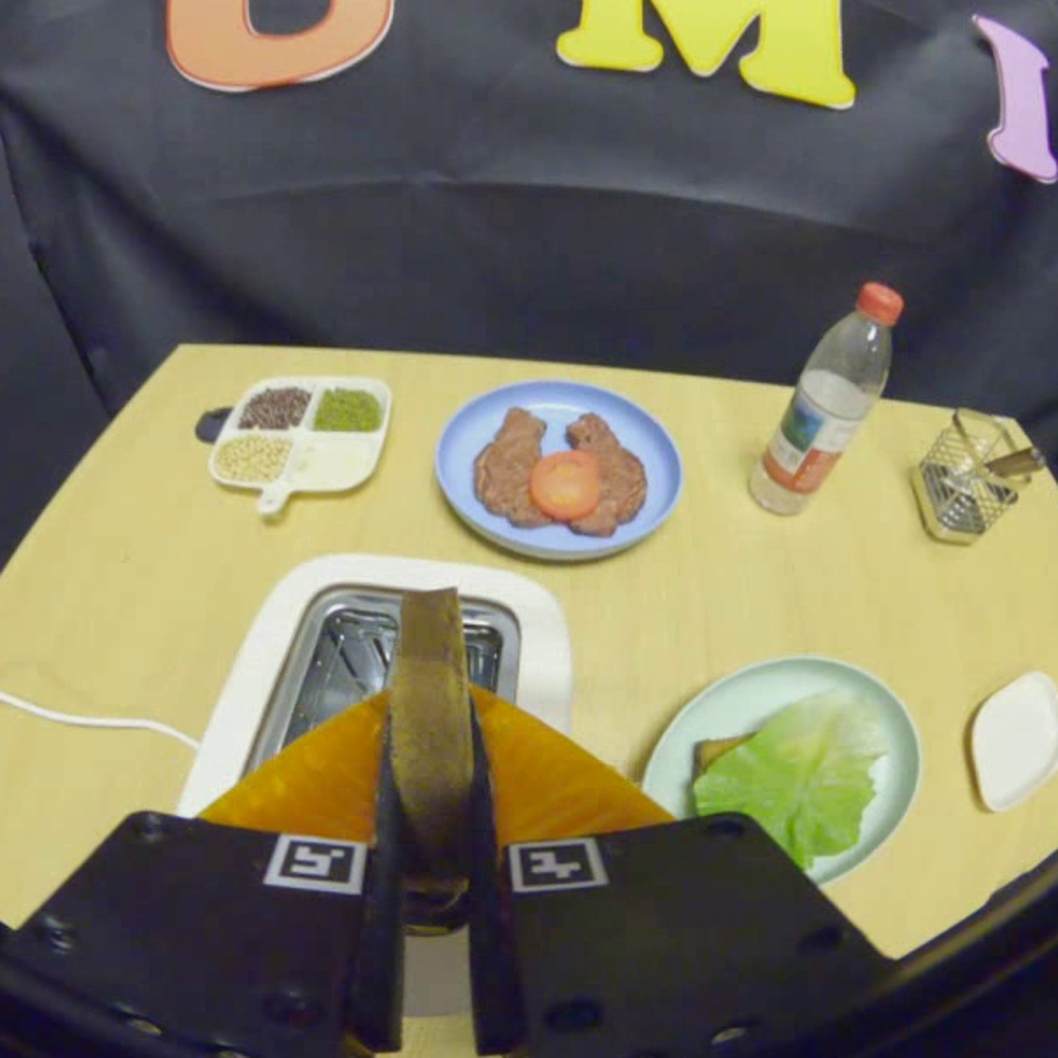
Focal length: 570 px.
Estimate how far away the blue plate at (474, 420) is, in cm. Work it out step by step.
Real size ≈ 20.9 cm
Opposite edges: (437, 471), (683, 471)
Size in the image = 683 − 437 = 246 px
Depth = focal length × real size / size in the image = 570 × 20.9 / 246 = 48.4 cm
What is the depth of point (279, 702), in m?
0.179
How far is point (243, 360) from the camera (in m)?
0.632
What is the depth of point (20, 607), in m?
0.359
